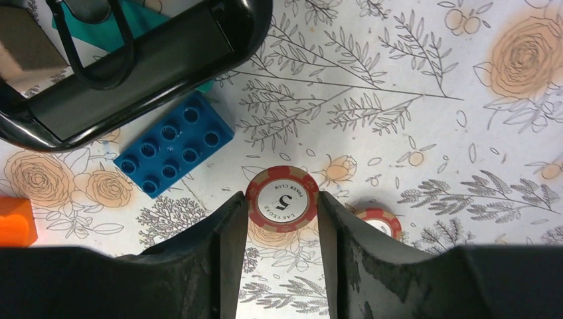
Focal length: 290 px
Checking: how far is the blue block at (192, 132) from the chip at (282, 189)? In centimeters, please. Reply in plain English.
It's about 5.8 cm.
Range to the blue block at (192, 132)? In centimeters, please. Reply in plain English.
Estimated at 15.5 cm.
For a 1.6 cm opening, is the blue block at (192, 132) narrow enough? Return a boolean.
False
